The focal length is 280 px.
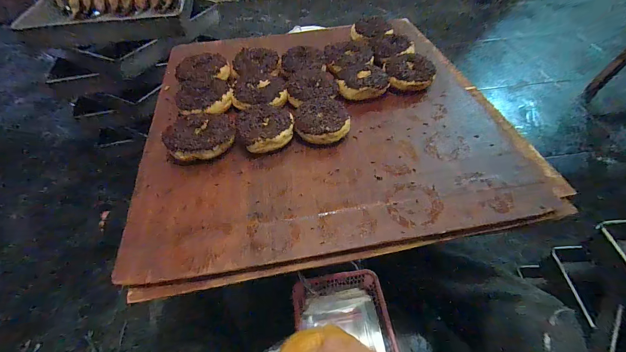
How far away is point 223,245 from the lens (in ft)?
1.153

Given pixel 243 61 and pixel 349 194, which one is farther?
pixel 243 61

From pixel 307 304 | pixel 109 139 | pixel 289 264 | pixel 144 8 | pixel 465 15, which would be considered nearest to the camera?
pixel 289 264

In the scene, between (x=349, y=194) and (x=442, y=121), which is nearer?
(x=349, y=194)

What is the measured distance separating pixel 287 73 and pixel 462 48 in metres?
1.542

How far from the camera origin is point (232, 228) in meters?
0.364

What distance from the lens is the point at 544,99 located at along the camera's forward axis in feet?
3.845

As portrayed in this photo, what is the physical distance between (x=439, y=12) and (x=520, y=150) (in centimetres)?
202.1

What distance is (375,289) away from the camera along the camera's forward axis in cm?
65.9

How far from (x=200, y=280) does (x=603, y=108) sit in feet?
5.404

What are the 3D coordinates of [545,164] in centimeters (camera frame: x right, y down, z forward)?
(35.2, -1.8, 43.1)

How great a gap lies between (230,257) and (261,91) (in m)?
0.291

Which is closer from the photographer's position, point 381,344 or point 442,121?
point 442,121

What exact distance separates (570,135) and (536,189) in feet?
3.298

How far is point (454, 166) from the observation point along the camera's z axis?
0.420 metres

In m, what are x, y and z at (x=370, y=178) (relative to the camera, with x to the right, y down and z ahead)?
(0.083, 0.003, 0.409)

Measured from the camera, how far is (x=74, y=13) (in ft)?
2.931

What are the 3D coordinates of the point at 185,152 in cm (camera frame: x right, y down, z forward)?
(-18.6, -3.4, 41.6)

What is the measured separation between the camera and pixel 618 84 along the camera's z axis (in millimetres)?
1160

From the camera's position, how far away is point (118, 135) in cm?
104.8

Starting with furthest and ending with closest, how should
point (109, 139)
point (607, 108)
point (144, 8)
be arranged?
point (607, 108)
point (109, 139)
point (144, 8)

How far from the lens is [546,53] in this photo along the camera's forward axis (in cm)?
146.9

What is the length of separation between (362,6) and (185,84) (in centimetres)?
167.4
